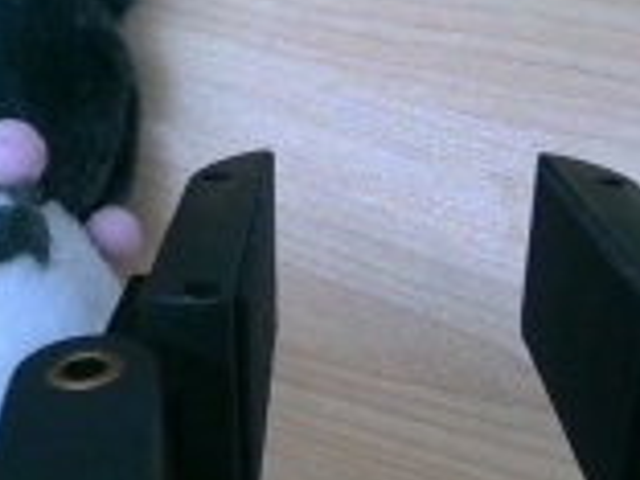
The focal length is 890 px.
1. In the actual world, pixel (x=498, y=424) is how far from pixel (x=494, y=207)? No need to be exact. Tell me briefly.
It comes to 4 cm.
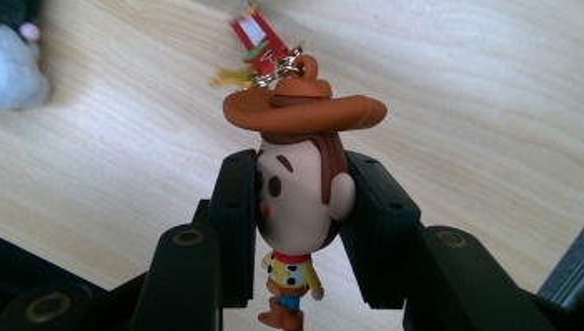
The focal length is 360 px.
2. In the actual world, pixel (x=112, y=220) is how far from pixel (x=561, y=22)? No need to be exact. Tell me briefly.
It comes to 32 cm.
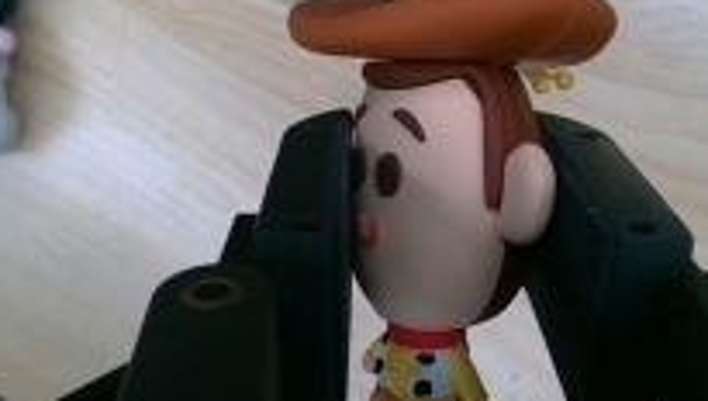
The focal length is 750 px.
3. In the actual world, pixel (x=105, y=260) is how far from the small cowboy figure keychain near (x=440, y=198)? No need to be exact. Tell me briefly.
It comes to 25 cm.
